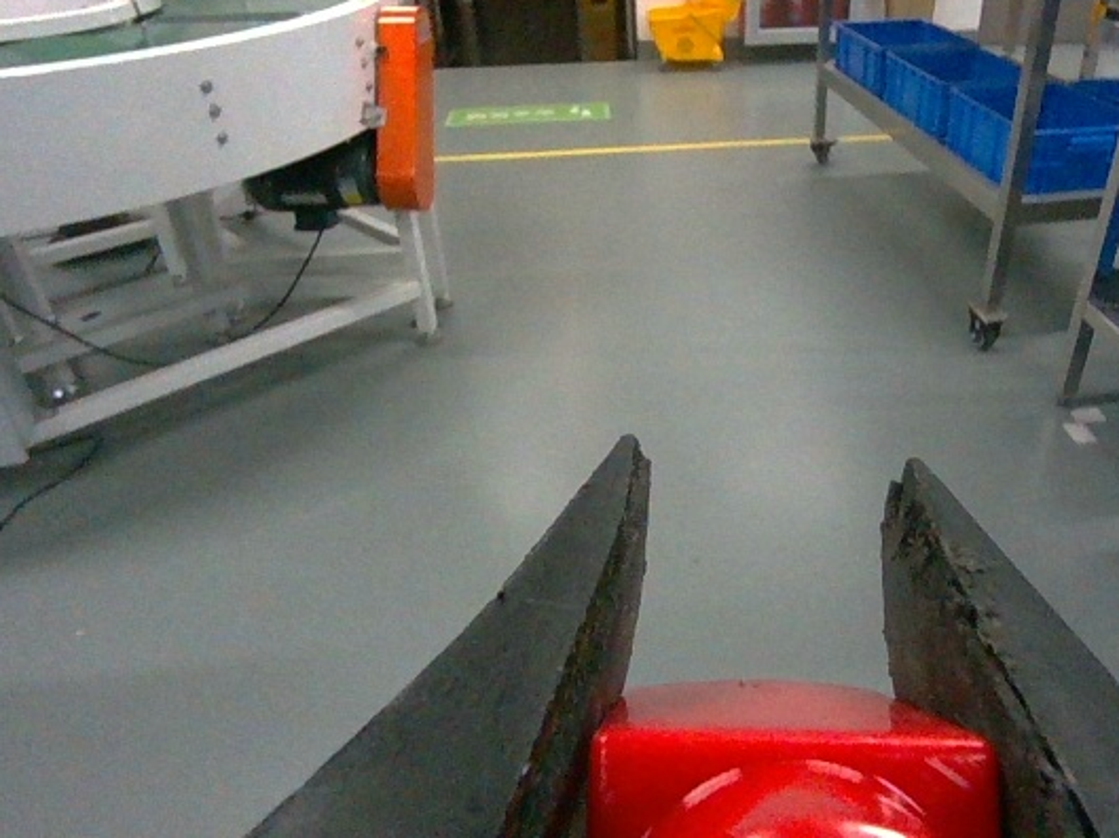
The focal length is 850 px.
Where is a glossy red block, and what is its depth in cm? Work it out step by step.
Pixel: (792, 769)
Edges: (591, 758), (995, 758)
Span in the image = 995 - 591 = 404 px
Actual span ~ 3.2 cm
Distance = focal length * actual span / span in the image = 850 * 3.2 / 404 = 6.7 cm
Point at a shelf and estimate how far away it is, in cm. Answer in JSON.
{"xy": [1026, 94], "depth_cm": 178.8}
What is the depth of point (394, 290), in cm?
203.0
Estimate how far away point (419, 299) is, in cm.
207.5
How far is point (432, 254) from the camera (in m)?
2.203
